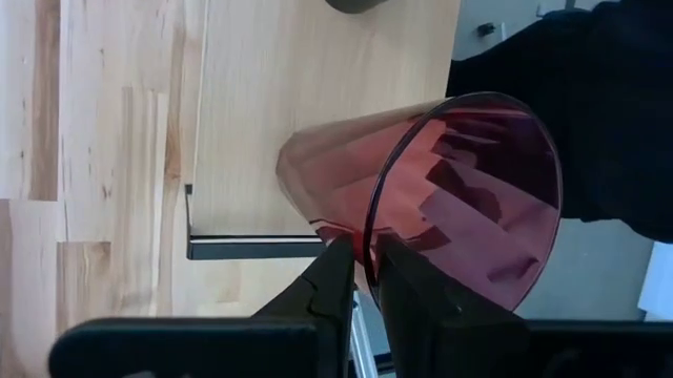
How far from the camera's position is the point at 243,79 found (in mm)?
226

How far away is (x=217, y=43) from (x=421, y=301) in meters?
0.209

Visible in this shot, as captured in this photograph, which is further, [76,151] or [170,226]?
[170,226]

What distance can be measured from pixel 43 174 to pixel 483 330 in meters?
0.396

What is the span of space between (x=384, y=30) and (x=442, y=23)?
5.8cm

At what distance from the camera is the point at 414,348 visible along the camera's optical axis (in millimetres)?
70

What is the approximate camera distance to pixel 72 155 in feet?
1.041

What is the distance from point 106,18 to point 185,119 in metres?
0.108

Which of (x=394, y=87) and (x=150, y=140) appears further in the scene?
(x=150, y=140)

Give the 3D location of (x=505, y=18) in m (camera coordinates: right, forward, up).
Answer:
(0.697, 1.410, 0.727)

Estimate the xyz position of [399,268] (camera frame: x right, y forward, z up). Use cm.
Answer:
(1.4, 8.0, -1.8)

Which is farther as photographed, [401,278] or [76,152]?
[76,152]

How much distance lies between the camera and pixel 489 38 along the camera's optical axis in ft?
4.598

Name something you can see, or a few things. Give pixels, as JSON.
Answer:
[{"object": "cup", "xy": [463, 210]}]

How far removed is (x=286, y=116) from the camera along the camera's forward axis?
24.8cm

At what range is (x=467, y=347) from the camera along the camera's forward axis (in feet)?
0.160

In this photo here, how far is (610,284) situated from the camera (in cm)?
205.2

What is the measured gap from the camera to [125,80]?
1.057 ft
